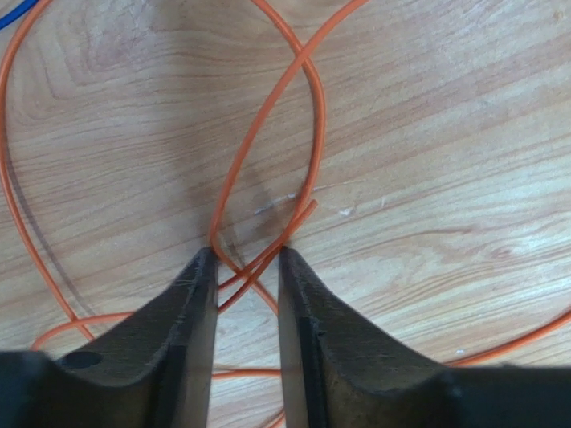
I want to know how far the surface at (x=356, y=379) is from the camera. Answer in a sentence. I'd say 0.062 m.
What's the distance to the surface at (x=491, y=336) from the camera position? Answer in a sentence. That's 0.173 m.
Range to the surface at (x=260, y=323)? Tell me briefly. 0.167 m.
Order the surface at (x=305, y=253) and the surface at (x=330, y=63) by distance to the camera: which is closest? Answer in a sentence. Pretty sure it's the surface at (x=330, y=63).
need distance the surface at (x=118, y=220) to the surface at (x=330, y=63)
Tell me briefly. Estimated: 0.071 m.
